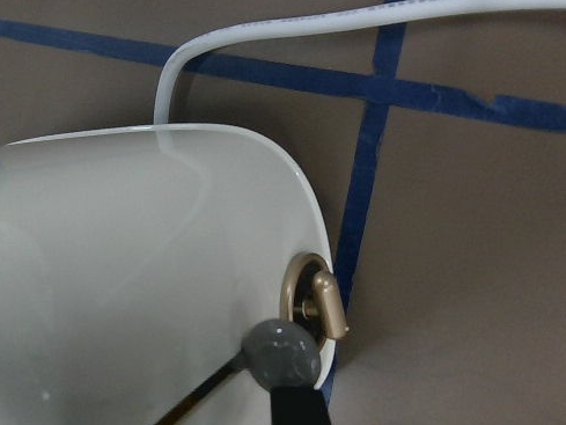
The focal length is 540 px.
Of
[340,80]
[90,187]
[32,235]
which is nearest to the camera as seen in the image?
[32,235]

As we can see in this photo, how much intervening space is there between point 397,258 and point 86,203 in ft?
0.426

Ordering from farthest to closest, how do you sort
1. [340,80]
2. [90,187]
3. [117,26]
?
[117,26] > [340,80] > [90,187]

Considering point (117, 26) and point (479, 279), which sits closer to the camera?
point (479, 279)

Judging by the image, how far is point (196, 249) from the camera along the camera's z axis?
158mm

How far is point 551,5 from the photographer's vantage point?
178mm

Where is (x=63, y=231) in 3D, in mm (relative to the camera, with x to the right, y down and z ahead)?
(-56, 5, 134)

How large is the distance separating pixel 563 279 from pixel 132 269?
152 mm

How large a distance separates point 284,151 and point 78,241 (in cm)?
10.7

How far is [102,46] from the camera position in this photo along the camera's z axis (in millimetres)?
267

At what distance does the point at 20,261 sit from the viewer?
12.3cm

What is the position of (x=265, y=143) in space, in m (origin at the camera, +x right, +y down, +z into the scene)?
(-0.007, -0.028, 0.219)

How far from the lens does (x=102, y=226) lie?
142 mm

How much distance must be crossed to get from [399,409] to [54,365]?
169 millimetres

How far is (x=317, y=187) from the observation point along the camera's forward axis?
23.2 centimetres

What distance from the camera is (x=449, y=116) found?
0.202 m

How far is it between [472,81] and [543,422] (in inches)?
5.25

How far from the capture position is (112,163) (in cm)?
16.3

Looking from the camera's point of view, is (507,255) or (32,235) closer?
(32,235)

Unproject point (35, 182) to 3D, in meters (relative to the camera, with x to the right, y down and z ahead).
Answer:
(-0.067, -0.008, 0.143)

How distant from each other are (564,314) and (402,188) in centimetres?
7.4

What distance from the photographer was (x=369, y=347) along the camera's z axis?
0.239 m

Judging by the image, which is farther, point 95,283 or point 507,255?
point 507,255
